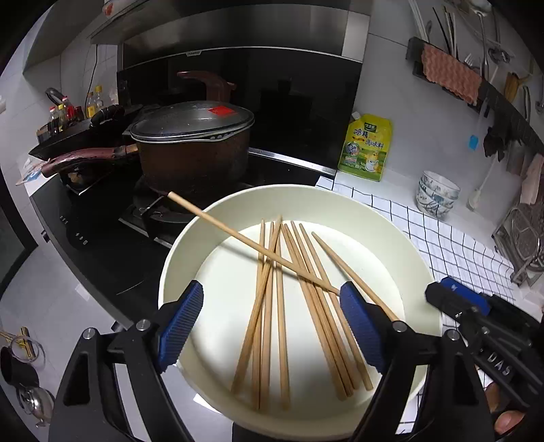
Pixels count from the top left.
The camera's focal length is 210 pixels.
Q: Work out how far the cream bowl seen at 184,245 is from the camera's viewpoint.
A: 7.8 inches
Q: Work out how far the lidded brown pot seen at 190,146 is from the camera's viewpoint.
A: 8.7 inches
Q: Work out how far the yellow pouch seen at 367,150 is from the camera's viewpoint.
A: 19.0 inches
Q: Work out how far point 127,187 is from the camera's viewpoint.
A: 15.2 inches
